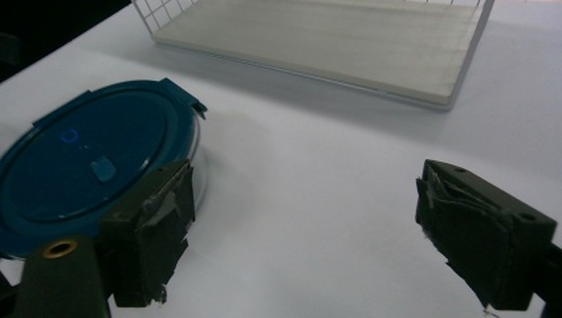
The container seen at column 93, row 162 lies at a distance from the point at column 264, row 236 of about 124 mm.
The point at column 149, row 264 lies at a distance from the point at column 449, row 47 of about 314 mm.
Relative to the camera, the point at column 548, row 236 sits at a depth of 62 mm.
